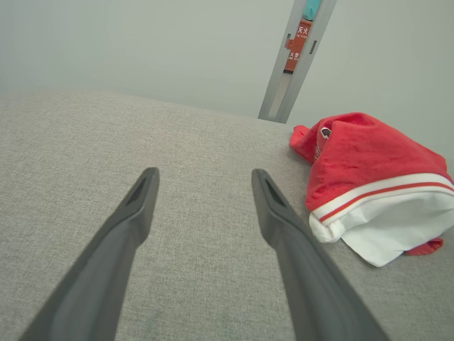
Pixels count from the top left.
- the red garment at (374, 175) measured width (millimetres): 117
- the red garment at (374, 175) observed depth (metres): 0.208
